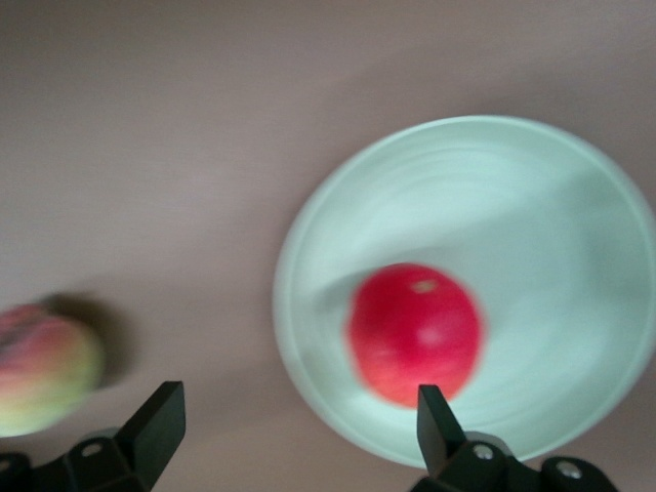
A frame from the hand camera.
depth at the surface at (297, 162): 25.6 cm
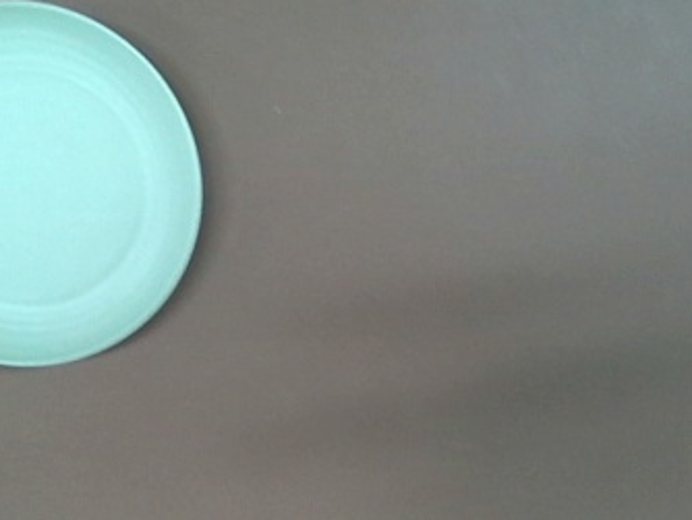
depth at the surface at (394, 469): 58.4 cm
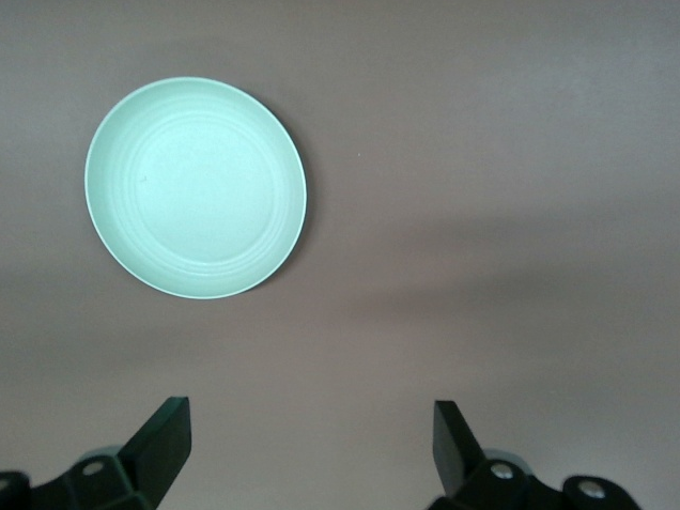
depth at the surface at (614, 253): 47.8 cm
